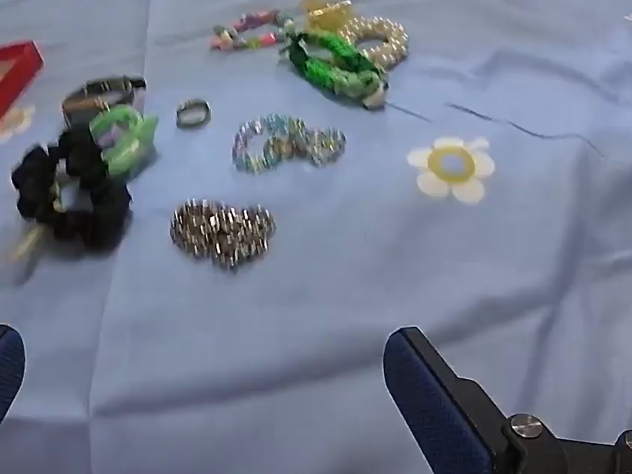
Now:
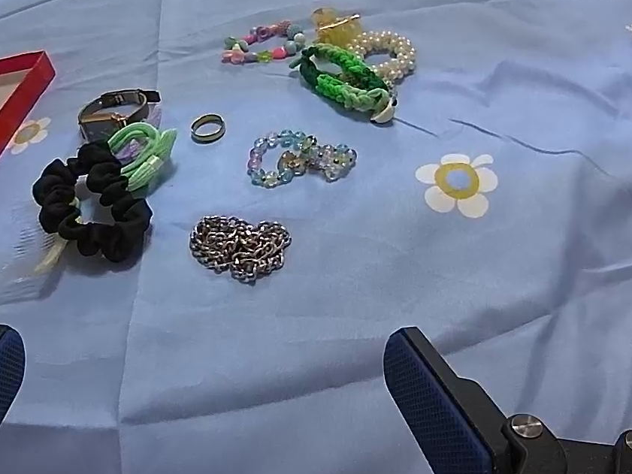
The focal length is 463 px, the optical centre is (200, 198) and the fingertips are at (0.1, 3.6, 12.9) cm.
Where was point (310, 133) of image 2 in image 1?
[298, 117]
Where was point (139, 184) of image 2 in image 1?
[120, 170]
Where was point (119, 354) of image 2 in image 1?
[92, 344]
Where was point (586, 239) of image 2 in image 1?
[588, 226]
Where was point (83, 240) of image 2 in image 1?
[59, 226]
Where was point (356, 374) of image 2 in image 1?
[343, 366]
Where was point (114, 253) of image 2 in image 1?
[91, 239]
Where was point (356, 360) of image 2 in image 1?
[343, 352]
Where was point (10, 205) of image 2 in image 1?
out of view
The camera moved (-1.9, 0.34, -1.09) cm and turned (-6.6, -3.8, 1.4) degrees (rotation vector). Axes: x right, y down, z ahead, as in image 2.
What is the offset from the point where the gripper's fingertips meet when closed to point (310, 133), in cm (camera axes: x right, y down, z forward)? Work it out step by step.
Match in image 1: (298, 117)
Lens distortion: too large to triangulate
Depth ≈ 28.6 cm
Right of the camera ≈ 7.0 cm
Down from the camera ≈ -4.2 cm
From the fingertips = (right, down, depth) - fingertips = (7.0, -4.2, 28.6) - (0.1, 3.6, 12.9) = (6.9, -7.8, 15.7) cm
Between the fingers? no
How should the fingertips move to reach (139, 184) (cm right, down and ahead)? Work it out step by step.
Match in image 1: (120, 170)
Lens distortion: too large to triangulate
Depth ≈ 27.5 cm
Right of the camera = (x - centre x) * depth / focal length = (139 - 200) * 27.5 / 463 = -3.6 cm
Down from the camera = (y - centre y) * depth / focal length = (184 - 198) * 27.5 / 463 = -0.8 cm
From the fingertips = (right, down, depth) - fingertips = (-3.6, -0.8, 27.5) - (0.1, 3.6, 12.9) = (-3.7, -4.4, 14.6) cm
Between the fingers? no
